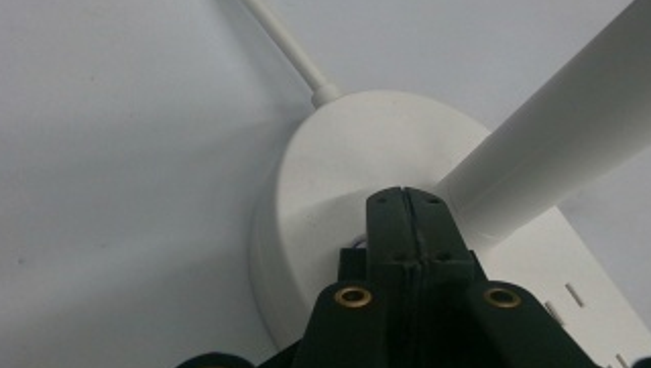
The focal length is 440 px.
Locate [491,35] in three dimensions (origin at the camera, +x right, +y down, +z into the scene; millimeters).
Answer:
(97, -86, 252)

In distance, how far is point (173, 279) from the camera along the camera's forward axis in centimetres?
11.9

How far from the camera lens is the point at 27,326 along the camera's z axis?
103 mm

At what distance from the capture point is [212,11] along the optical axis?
17.6cm

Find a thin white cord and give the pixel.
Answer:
(265, 23)

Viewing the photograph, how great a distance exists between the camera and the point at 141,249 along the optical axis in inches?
4.72

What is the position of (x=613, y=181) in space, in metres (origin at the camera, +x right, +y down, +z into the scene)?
(0.154, -0.001, 0.224)

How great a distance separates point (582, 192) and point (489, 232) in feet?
0.494

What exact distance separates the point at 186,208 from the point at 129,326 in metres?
0.035

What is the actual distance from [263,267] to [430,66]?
144 mm

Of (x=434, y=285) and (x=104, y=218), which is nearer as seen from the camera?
(x=434, y=285)

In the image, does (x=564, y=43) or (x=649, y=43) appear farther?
(x=564, y=43)

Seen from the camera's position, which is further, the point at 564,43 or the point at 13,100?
the point at 564,43

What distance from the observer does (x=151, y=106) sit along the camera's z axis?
0.144m

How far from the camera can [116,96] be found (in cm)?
14.1

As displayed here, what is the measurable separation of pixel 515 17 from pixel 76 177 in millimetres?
265

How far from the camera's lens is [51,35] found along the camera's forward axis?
144mm

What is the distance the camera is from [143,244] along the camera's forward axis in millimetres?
121
